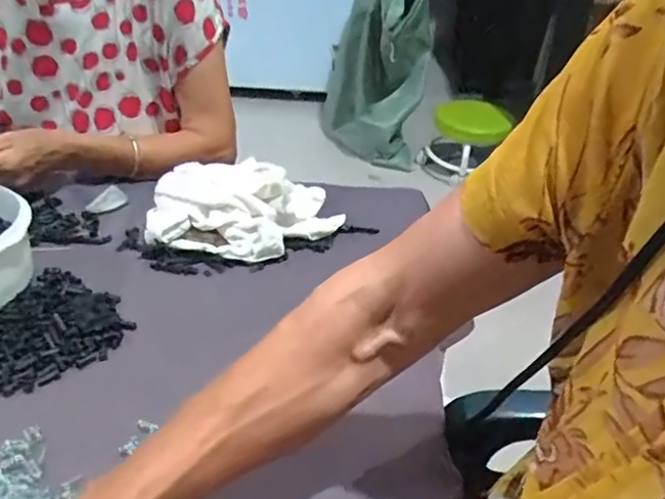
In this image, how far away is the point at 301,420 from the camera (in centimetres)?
32.3

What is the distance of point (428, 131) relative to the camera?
6.734 feet

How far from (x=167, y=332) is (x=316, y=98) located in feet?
6.578

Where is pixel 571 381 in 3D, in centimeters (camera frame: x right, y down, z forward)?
(11.8, 6.5, 28.5)

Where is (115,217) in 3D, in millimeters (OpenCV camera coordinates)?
(-258, -38, 687)

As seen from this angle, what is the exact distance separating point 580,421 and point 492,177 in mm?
126

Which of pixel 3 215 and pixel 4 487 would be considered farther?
pixel 3 215

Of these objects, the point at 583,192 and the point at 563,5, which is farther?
the point at 563,5

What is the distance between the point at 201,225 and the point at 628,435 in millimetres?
465

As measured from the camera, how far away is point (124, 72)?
0.736 m

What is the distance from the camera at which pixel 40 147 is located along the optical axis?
0.672 metres

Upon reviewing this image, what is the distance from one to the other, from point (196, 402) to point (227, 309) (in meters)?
0.250

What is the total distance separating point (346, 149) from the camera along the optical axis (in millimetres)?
2398

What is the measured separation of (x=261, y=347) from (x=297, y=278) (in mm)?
292

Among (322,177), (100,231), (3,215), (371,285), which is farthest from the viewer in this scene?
(322,177)

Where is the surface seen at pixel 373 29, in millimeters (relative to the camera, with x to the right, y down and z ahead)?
(132, -700, 1835)

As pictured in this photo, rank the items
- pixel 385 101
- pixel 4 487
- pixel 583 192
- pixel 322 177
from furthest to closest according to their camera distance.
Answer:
pixel 322 177 > pixel 385 101 > pixel 4 487 > pixel 583 192

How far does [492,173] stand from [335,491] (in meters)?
0.246

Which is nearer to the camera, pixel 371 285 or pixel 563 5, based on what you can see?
pixel 371 285

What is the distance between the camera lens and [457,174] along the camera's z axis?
1.850m

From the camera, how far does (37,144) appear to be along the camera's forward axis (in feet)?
2.205

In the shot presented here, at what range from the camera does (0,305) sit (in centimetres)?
54.1

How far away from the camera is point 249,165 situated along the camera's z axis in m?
0.669
